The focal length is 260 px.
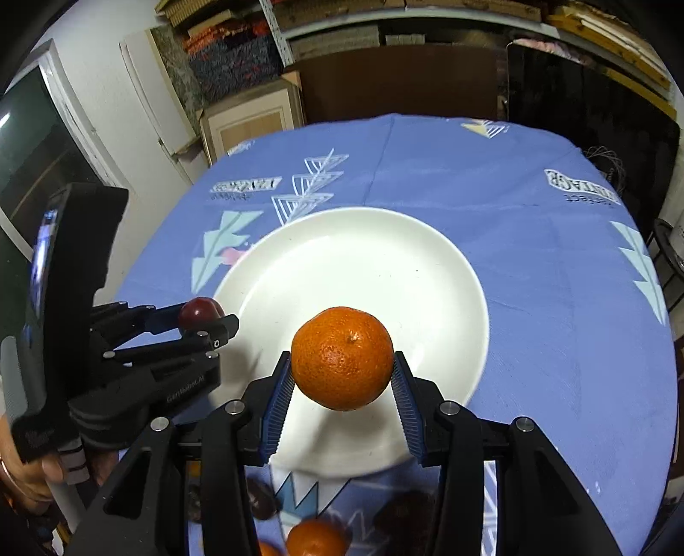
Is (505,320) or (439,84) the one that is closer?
(505,320)

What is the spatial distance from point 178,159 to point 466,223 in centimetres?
148.1

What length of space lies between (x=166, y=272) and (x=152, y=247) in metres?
0.12

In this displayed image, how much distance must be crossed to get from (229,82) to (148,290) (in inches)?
51.29

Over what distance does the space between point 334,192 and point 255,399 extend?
0.34m

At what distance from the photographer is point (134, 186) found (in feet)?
3.00

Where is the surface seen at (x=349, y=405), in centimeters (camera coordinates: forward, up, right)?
(10.0, -4.6, 0.2)

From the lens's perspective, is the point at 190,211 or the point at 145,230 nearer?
the point at 190,211

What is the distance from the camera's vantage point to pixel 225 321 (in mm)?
174

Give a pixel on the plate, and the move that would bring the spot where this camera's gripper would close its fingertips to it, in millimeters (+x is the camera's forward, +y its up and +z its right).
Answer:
(364, 265), offset (138, 63, 19)

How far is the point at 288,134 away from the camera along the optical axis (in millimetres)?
553

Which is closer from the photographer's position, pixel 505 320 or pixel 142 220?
pixel 505 320

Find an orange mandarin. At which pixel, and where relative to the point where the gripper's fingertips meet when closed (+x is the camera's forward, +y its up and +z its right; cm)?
(342, 358), offset (-3.1, 1.1, -0.2)

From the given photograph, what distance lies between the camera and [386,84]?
0.80 metres

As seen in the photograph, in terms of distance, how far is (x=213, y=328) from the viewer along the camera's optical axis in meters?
0.16

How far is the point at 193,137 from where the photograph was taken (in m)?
1.13

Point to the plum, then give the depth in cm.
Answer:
(200,312), 16.9 cm

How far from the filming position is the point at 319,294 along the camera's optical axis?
26.1 centimetres

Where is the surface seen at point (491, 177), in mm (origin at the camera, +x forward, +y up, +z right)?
(312, 165, 213)

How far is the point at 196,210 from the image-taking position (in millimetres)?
442
